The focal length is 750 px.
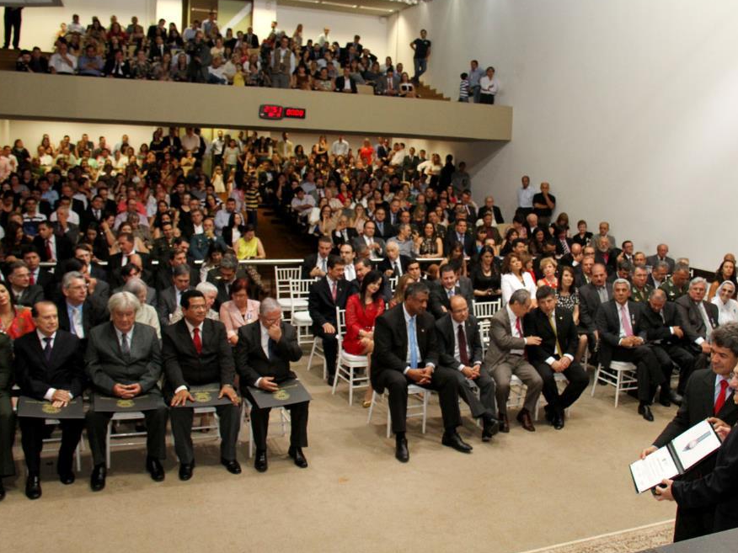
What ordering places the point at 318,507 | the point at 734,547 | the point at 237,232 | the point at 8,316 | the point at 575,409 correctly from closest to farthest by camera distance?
1. the point at 734,547
2. the point at 318,507
3. the point at 8,316
4. the point at 575,409
5. the point at 237,232

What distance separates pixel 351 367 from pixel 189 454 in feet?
5.46

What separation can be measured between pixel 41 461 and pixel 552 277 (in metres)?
4.24

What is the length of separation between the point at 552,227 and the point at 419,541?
807cm

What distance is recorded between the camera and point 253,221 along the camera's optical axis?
1116 cm

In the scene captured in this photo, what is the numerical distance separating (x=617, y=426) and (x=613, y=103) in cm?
634

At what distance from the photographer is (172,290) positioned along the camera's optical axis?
5.99 meters

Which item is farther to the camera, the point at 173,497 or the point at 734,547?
the point at 173,497

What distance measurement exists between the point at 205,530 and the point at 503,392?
2435 mm

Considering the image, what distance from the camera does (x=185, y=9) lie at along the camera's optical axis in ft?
58.3

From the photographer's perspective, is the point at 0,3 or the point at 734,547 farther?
the point at 0,3

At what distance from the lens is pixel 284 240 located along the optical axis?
12277 mm

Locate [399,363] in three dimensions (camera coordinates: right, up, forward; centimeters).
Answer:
(21, -60, 514)

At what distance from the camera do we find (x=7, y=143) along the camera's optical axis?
15.0 metres

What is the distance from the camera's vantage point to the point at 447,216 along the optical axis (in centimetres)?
1136

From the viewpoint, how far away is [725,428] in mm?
2725

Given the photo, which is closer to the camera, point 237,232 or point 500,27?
point 237,232

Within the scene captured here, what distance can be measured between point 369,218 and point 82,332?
5.27 meters

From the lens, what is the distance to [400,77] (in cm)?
1435

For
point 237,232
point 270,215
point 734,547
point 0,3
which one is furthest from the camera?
point 270,215

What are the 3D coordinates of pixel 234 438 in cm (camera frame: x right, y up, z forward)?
(-83, -100, 464)

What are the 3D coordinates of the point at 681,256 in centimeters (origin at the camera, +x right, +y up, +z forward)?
(399, 26, 942)

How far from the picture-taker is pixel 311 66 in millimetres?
13987
